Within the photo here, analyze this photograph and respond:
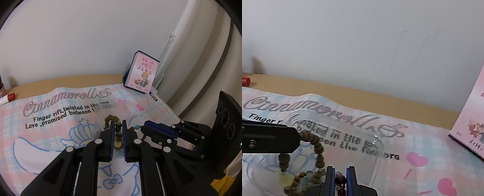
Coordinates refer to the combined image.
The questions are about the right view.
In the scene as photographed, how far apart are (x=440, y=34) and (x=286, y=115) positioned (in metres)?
0.317

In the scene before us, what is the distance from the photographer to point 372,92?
41.3 cm

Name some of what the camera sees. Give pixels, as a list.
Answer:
- clear plastic box (308, 127)

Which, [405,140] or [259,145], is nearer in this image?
[259,145]

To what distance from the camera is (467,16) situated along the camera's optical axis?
323mm

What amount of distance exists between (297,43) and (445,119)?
34.6cm

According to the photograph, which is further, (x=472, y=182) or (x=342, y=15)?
(x=342, y=15)

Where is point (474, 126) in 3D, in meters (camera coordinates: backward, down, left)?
(-0.266, 0.038, -0.174)

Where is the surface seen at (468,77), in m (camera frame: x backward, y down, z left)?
(-0.376, -0.050, -0.226)

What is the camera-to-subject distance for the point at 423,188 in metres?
0.213

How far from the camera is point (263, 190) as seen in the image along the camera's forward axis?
17.0 centimetres

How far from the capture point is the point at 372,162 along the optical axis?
0.242m

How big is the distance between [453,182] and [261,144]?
0.235 metres

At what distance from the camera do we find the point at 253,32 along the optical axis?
391 mm

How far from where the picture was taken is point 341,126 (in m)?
0.292

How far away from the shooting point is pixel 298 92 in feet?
1.217

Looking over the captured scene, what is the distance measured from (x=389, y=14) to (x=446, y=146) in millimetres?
254

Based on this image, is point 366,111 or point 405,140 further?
point 366,111
